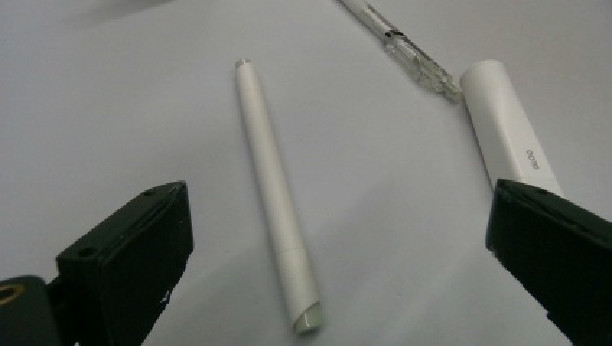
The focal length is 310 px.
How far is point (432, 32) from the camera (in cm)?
23.0
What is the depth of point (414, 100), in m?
0.19
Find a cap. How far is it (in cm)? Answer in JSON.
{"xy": [505, 123], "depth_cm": 15.5}
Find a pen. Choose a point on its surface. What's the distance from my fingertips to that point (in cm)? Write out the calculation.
Where the fingertips would meet: at (333, 193), depth: about 11.4 cm
Pen: at (274, 191), depth: about 14.5 cm
Forward = object depth - fingertip depth = 14.5 - 11.4 = 3.1 cm
Right of the fingertips: about -2.4 cm
Down from the fingertips: about 0.1 cm
Straight-line distance = sqrt(forward^2 + right^2 + down^2) = sqrt(3.1^2 + (-2.4)^2 + 0.1^2) = 3.9 cm
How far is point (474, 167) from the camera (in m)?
0.16
